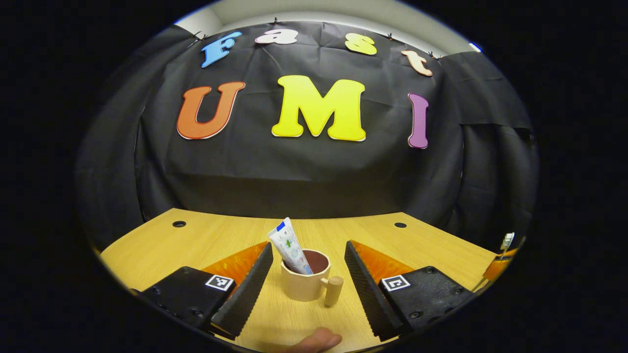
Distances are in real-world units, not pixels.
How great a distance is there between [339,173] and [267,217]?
1.015ft

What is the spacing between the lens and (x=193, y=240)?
28.6 centimetres

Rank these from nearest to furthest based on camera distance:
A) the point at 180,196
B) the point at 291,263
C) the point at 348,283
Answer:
the point at 291,263
the point at 348,283
the point at 180,196

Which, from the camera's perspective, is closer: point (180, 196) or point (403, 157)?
point (180, 196)

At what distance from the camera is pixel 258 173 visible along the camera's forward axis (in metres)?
0.494

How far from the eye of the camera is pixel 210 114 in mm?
448

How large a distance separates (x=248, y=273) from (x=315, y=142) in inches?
19.26

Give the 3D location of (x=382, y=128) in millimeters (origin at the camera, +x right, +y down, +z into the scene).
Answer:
(281, -232, 548)

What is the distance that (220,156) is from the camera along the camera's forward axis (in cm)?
46.6

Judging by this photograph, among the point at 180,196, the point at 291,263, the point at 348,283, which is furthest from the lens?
the point at 180,196

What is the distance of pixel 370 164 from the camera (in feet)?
1.809

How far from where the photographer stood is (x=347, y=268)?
0.278 metres

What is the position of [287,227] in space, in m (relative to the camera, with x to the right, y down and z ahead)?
(-0.033, 0.073, 0.198)

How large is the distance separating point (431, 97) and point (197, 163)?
1.171 m

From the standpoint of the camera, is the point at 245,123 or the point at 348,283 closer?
the point at 348,283

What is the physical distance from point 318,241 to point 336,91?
0.595 metres

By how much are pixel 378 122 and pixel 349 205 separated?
0.387m

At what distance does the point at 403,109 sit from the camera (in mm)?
551

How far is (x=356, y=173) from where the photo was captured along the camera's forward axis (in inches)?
21.56

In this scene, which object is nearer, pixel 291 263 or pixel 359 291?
pixel 359 291

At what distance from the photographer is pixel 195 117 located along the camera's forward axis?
43.2cm

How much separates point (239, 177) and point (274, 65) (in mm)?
537

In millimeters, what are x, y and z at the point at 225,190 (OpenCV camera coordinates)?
(-299, 45, 482)
